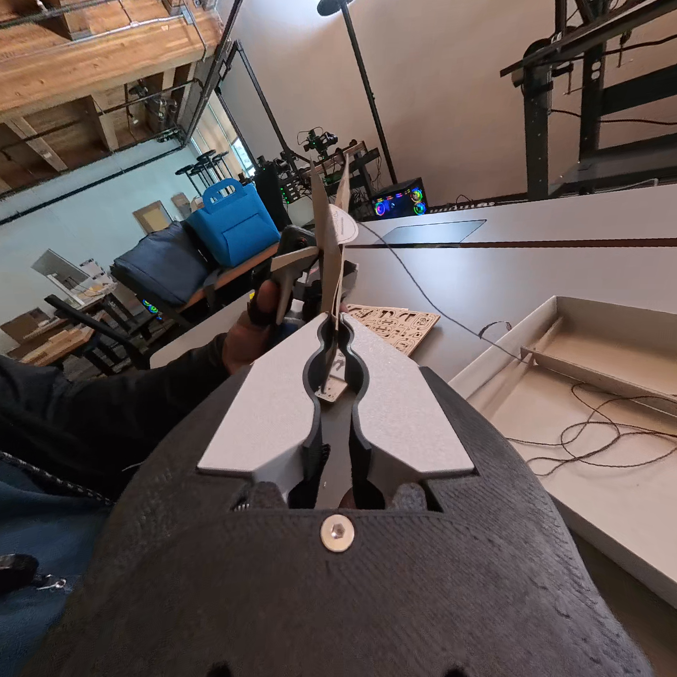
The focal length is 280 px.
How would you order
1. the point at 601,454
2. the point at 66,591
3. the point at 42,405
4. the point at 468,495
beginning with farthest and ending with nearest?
the point at 42,405, the point at 66,591, the point at 601,454, the point at 468,495

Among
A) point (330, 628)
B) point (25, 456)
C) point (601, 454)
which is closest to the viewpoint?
point (330, 628)

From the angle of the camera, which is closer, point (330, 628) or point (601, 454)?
point (330, 628)

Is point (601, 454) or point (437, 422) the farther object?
point (601, 454)

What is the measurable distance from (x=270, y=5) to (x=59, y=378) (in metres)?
4.598

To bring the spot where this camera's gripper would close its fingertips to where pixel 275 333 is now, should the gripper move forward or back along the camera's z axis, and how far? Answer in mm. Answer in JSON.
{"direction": "forward", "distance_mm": 137}

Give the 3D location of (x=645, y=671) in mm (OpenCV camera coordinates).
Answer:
(44, 48, 41)

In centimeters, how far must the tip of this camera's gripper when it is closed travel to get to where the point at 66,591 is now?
35.1

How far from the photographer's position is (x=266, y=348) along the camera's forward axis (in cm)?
29.6

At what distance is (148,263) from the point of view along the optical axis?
110.8 centimetres

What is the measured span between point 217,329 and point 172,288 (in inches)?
23.37

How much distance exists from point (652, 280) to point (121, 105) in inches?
271.35

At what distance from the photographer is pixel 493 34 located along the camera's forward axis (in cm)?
195.5

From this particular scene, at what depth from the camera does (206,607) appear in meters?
0.042

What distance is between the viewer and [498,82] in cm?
209.6

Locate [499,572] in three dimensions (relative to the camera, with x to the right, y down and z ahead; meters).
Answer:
(0.026, 0.038, 0.046)

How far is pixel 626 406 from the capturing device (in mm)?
202

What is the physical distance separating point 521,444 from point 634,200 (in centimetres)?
44.1

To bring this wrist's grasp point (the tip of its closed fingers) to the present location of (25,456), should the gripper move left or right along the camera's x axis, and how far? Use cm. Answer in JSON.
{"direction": "left", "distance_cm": 33.4}

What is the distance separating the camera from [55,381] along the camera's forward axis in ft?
1.159

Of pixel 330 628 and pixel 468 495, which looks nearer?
pixel 330 628

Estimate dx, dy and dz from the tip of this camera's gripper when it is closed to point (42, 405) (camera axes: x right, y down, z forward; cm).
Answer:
(-34.2, 9.2, 17.7)

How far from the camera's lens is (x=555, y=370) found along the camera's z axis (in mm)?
244

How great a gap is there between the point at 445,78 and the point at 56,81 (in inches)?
171.48

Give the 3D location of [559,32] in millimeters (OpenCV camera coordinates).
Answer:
(795, -1103, 1023)

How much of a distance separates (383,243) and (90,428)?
2.114 feet

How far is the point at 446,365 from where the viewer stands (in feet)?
0.994
